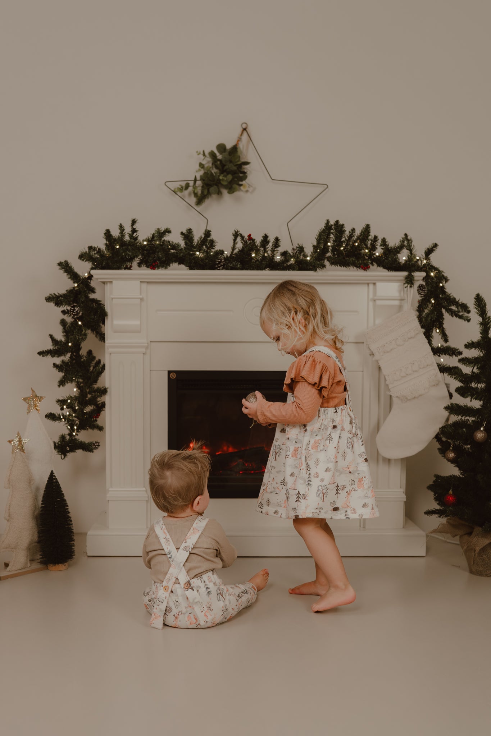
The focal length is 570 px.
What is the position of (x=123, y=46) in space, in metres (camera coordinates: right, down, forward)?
(-0.63, -1.67, 2.96)

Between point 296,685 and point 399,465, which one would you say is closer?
point 296,685

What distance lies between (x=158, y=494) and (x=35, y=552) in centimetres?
95

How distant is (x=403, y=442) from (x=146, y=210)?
1.76 m

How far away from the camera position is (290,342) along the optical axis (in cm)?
210

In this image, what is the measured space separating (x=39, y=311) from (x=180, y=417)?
1.01 meters

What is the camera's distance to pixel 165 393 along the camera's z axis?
2.74m

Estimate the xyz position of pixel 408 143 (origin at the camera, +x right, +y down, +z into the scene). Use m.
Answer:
(0.87, -1.20, 3.04)

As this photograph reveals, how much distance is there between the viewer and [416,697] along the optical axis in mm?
1579

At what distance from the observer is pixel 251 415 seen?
2.13m

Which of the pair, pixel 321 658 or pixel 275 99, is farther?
pixel 275 99

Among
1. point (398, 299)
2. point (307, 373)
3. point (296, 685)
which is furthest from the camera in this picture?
point (398, 299)

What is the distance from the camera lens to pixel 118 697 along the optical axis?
5.15 feet

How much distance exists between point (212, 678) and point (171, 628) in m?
0.38

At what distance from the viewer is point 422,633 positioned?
6.42 ft

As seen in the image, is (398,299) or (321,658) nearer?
(321,658)

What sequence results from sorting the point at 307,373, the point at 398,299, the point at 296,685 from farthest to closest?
the point at 398,299 > the point at 307,373 > the point at 296,685

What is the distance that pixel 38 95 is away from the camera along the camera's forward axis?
9.73ft

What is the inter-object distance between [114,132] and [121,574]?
2202 millimetres

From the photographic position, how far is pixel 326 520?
267 centimetres

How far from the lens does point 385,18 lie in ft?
9.80

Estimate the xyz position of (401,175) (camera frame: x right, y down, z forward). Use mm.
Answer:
(835, -1030, 3043)

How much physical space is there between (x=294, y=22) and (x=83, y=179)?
1.38 meters
